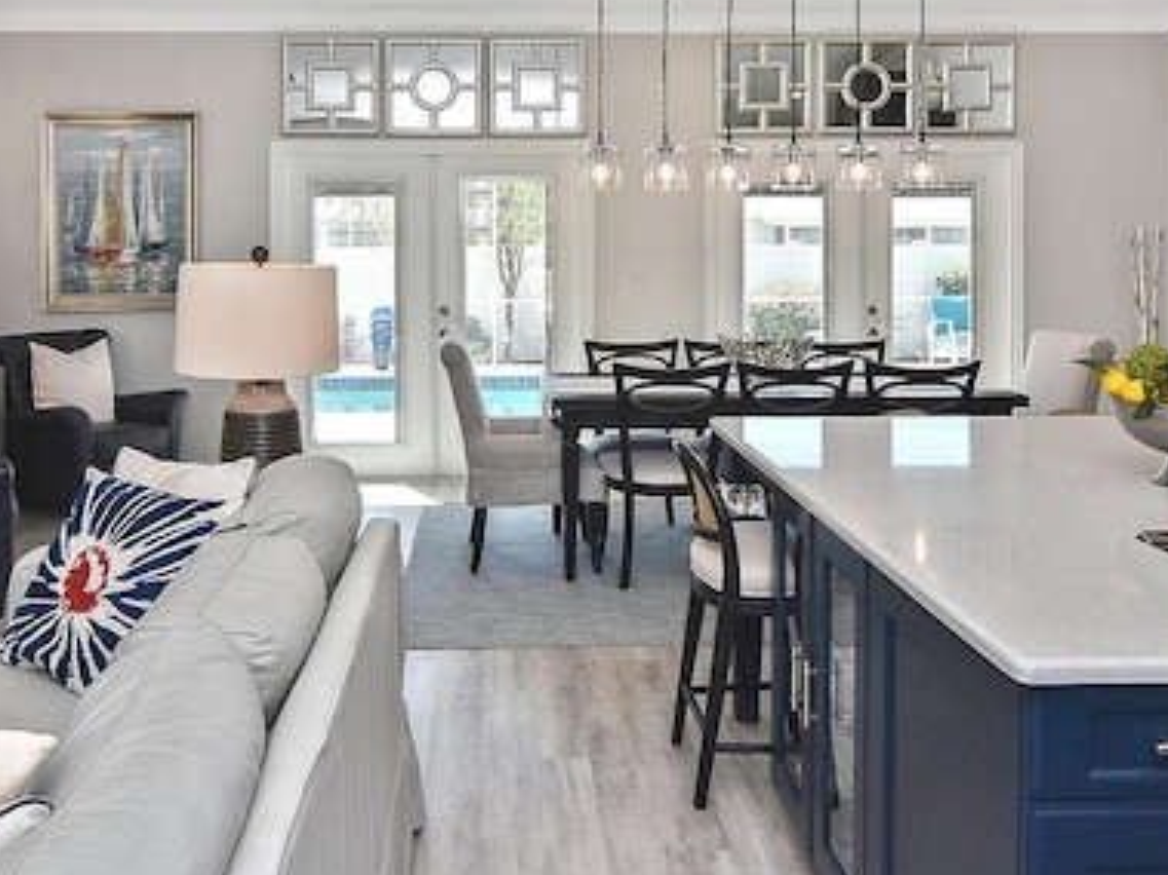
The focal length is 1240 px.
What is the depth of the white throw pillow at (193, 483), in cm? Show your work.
Endpoints: (113, 474), (251, 485)
Physical span: about 31.7 cm
Apparent span = sqrt((251 - 113)^2 + (485 - 474)^2) = 138 px
Distance = focal length * physical span / apparent span = 1240 * 31.7 / 138 = 284.8 cm
